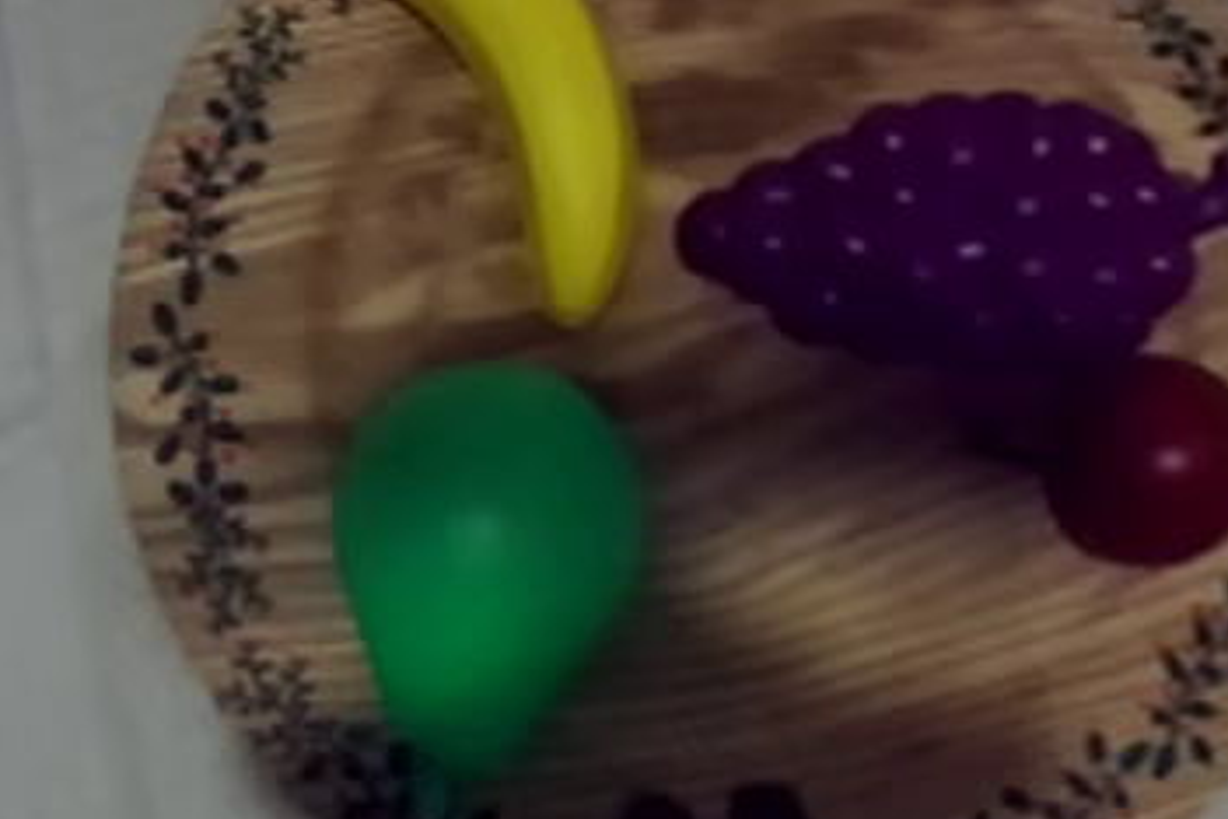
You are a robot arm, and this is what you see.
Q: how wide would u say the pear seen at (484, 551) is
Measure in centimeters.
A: 5.9 cm.
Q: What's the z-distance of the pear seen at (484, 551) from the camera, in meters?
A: 0.243 m.
